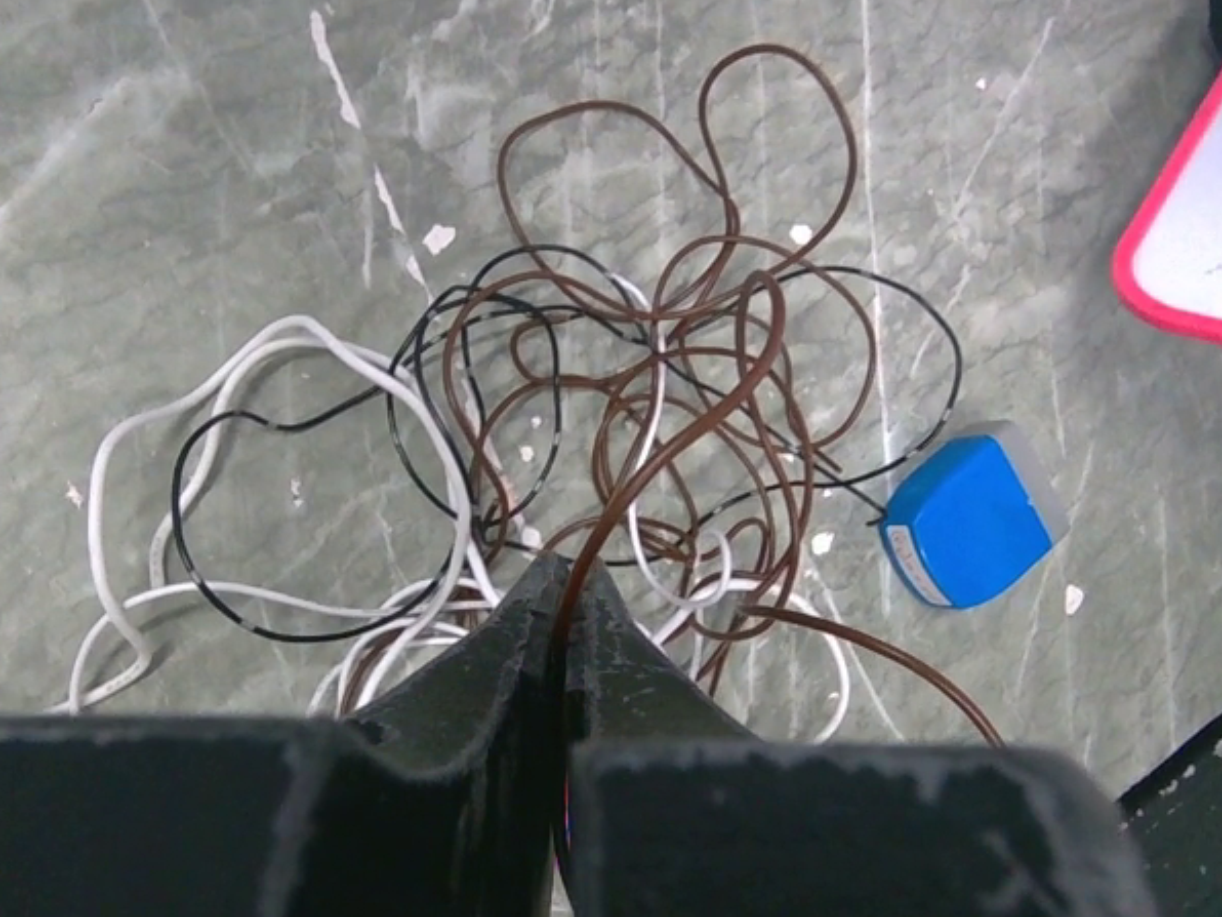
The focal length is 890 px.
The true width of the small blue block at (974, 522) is 5.5 cm.
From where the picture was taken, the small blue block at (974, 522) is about 26.5 cm away.
